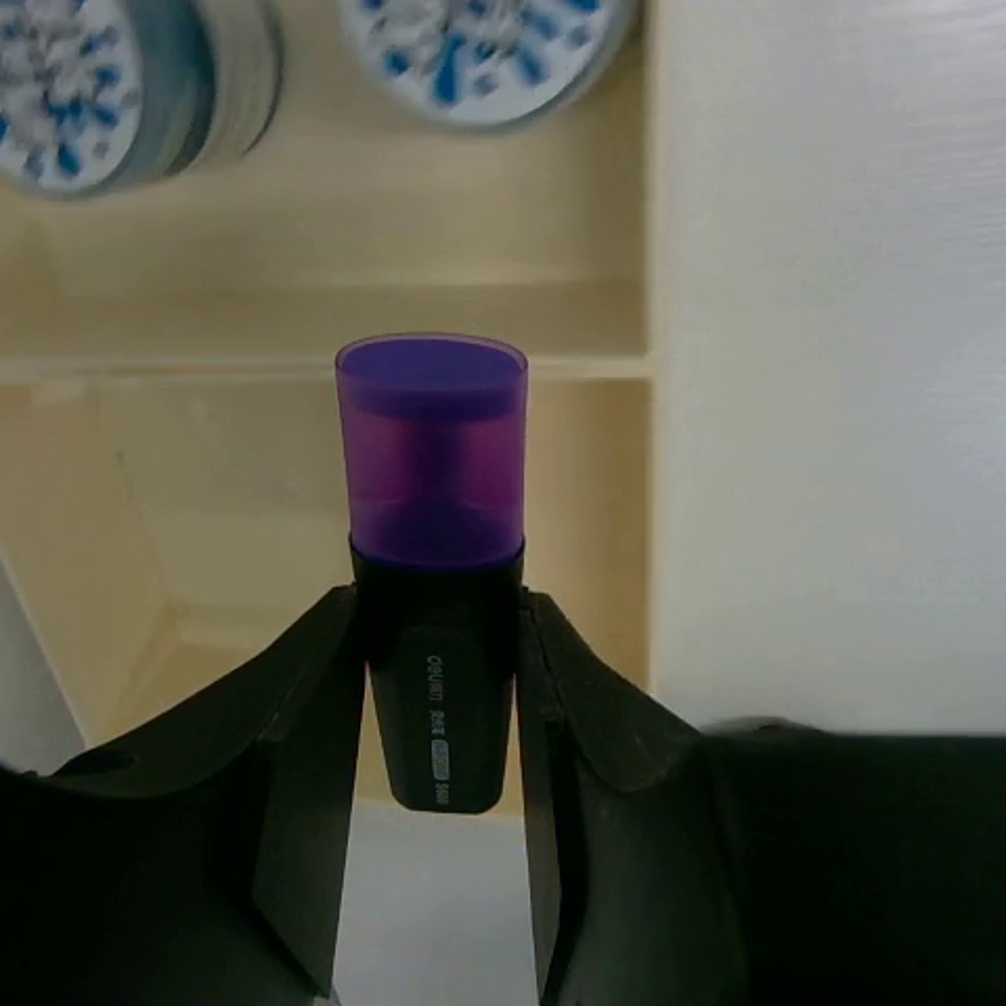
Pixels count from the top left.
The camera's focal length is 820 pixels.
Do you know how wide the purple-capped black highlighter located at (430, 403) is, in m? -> 0.026 m
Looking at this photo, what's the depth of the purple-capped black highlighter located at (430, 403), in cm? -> 11.1 cm
